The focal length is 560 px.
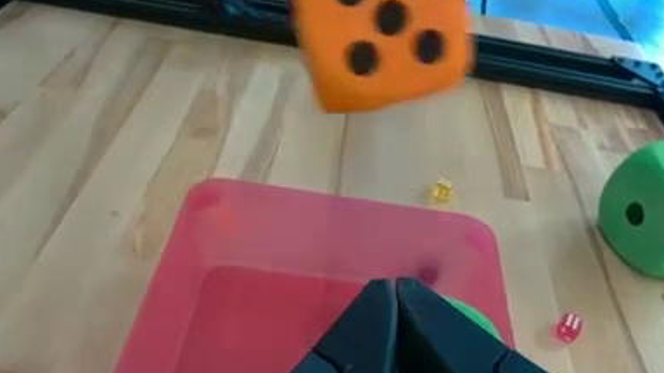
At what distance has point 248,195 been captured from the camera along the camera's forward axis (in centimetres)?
35.0

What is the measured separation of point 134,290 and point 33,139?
0.181 metres

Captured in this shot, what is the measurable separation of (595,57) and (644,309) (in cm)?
37.7

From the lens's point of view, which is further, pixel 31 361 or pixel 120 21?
pixel 120 21

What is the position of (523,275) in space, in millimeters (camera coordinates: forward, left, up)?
(406, -141, -66)

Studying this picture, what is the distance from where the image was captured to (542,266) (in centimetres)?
41.7

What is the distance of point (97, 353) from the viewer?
1.036 feet

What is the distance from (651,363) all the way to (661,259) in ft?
0.278

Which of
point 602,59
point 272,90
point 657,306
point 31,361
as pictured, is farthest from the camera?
point 602,59

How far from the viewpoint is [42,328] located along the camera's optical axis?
0.323m

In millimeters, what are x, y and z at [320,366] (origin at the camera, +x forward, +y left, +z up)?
(69, 1, -23)

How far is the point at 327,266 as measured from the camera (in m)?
0.380

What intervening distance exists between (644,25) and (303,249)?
137.17 inches

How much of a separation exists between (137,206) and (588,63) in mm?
528

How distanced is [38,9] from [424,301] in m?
0.650

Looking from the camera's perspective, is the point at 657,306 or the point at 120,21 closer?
the point at 657,306

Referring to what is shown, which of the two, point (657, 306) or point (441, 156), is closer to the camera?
point (657, 306)

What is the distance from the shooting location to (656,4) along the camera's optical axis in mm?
3491

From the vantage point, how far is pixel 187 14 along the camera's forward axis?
2.035ft

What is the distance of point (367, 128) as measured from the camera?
20.74 inches

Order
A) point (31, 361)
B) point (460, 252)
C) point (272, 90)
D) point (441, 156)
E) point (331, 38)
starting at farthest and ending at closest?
point (272, 90), point (441, 156), point (460, 252), point (31, 361), point (331, 38)

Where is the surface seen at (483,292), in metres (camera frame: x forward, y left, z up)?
(0.330, -0.090, -0.064)

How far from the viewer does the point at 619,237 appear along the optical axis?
0.430 m
